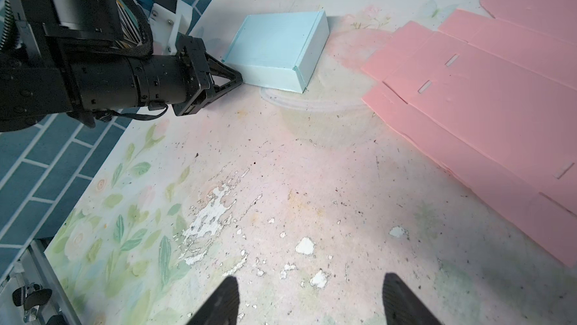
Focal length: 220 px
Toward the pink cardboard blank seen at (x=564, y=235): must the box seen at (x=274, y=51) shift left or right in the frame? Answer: right
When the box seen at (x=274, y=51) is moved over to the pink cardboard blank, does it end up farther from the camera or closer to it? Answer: closer
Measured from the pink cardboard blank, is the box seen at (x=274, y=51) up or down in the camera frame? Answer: up
